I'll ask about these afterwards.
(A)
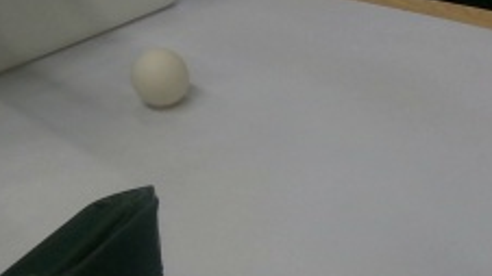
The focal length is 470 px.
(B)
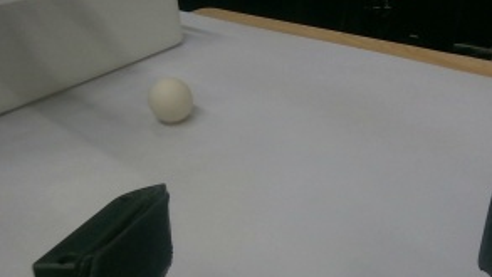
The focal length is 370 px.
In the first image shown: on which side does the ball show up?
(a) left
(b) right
a
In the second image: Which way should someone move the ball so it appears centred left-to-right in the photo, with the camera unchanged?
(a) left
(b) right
b
